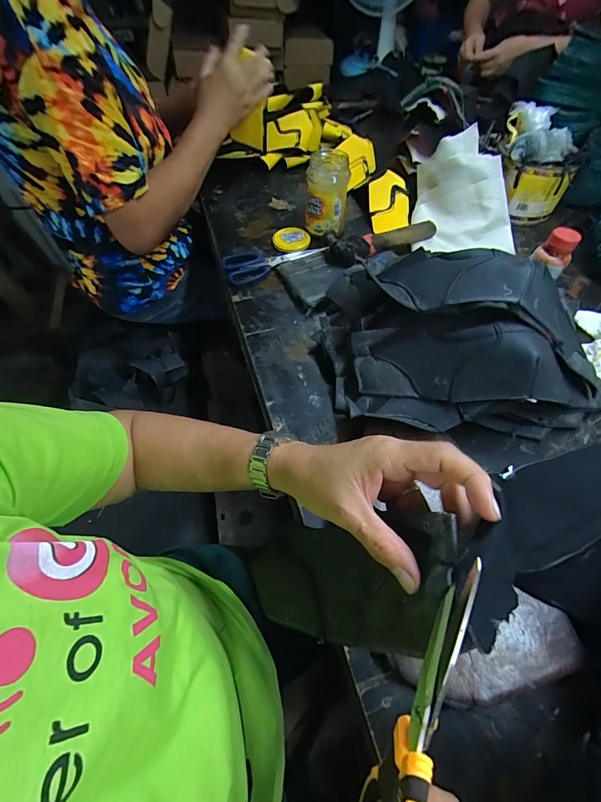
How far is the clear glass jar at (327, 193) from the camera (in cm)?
63.6
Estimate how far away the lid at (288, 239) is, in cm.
67.2
